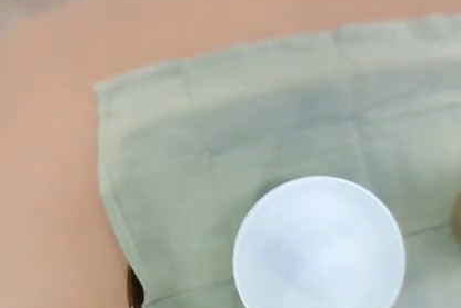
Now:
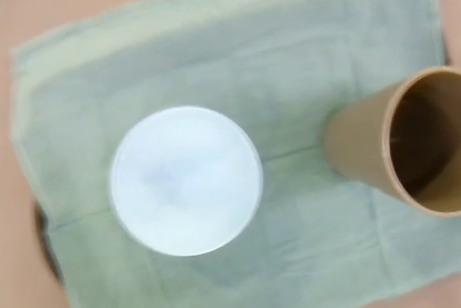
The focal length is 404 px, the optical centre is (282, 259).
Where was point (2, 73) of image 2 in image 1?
[88, 114]
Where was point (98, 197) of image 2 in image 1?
[204, 270]
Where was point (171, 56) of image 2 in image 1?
[296, 113]
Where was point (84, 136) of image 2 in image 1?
[191, 198]
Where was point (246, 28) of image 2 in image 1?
[378, 88]
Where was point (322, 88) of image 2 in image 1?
[454, 160]
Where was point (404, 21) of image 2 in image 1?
out of view
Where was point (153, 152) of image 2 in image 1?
[282, 226]
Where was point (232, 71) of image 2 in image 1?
[363, 136]
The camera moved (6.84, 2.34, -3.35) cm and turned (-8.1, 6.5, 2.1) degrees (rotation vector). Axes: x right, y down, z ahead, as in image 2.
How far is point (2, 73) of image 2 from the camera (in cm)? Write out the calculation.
Match in image 1: (88, 114)
Lens distortion: too large to triangulate
Depth ≈ 28.8 cm
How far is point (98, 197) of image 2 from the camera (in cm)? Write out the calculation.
Match in image 1: (204, 270)
Lens distortion: too large to triangulate
Depth ≈ 33.0 cm
